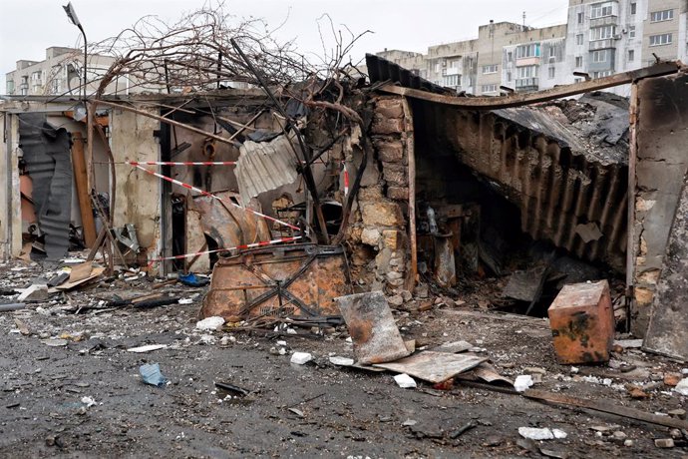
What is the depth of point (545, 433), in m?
4.352
